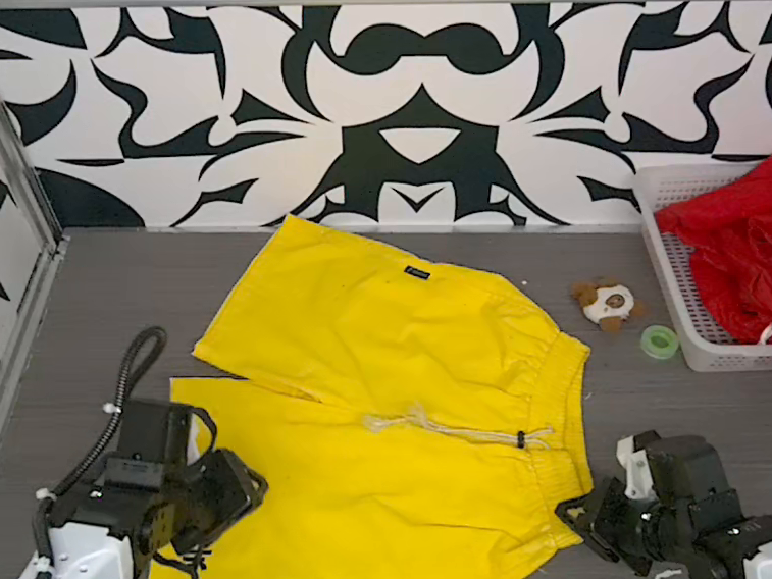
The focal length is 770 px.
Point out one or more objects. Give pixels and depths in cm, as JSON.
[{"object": "white plastic basket", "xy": [665, 186], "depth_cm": 119.9}, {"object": "brown white plush toy", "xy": [608, 306], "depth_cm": 110.9}, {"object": "green tape roll", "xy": [661, 341], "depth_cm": 109.8}]
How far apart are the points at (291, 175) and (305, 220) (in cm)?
8.2
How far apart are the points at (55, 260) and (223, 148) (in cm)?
34.6
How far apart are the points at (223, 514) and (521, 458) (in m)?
0.38
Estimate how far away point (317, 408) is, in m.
1.02
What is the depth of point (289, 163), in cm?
117.2
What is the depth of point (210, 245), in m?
1.25
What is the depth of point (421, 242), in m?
1.25
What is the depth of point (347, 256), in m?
1.21
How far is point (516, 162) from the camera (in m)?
1.20
